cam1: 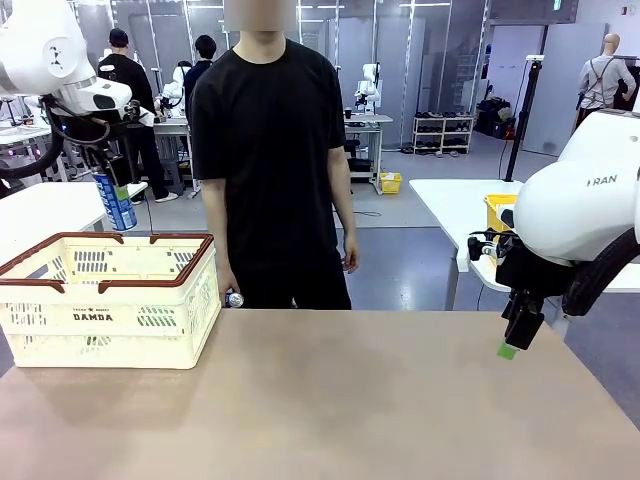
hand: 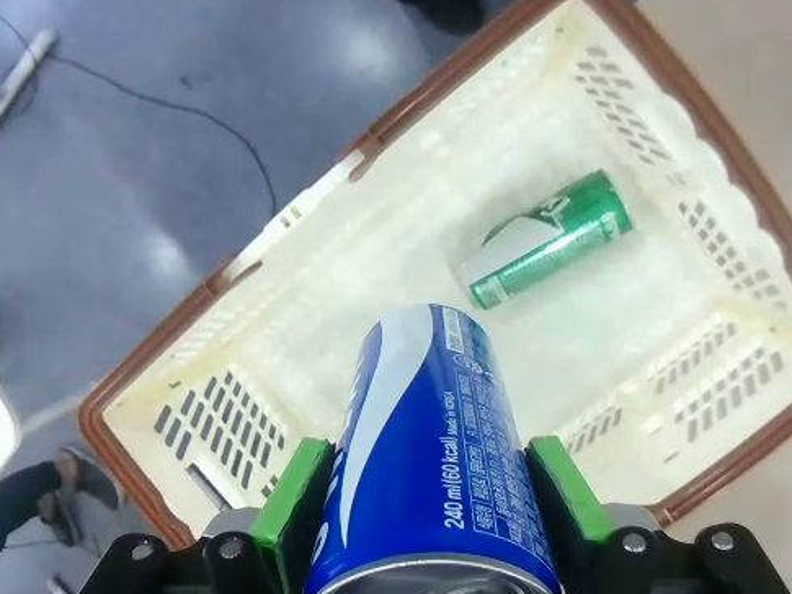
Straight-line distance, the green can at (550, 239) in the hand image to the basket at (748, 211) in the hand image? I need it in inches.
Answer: 6.7 inches
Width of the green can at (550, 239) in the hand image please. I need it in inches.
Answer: 1.8 inches
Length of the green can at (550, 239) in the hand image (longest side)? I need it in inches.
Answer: 5.1 inches
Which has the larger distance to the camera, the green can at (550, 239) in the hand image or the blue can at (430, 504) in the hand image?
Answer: the green can
